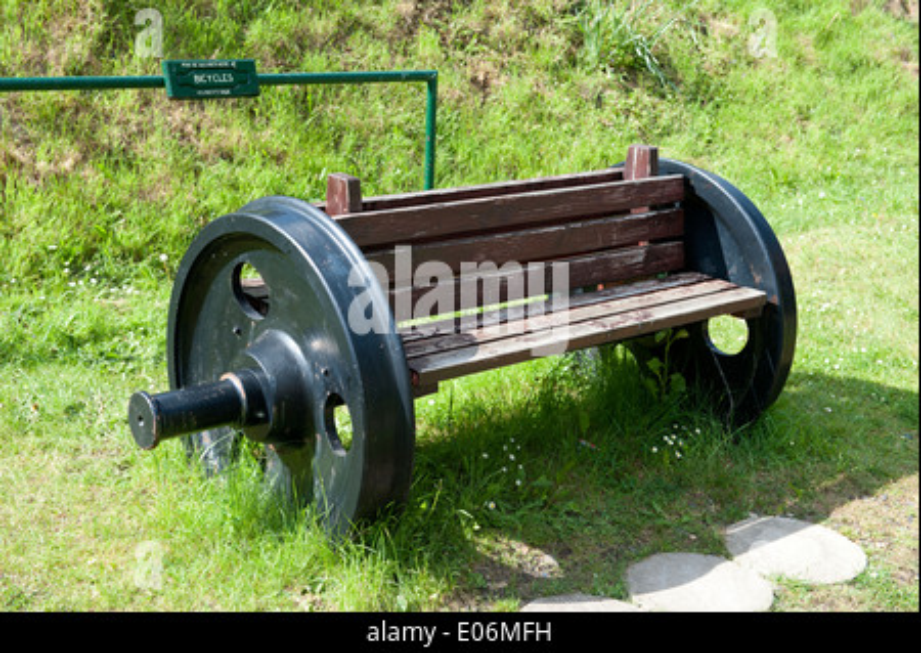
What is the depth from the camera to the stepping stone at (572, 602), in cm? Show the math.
Edges: (521, 608), (638, 608)
Actual size across the line of sight ≈ 36.3 cm
Apparent size = 638 - 521 = 117 px
Focal length ≈ 1010 px
Depth = focal length × actual size / apparent size = 1010 × 36.3 / 117 = 313.4 cm
